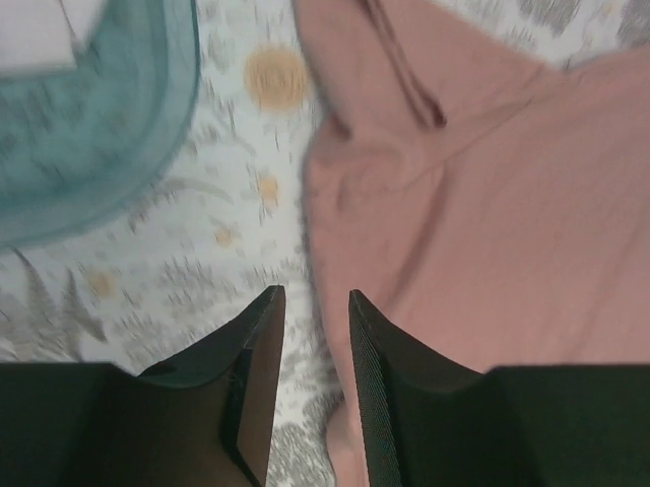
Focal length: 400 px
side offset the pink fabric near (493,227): 0.135 metres to the right
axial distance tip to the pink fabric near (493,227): 0.125 metres
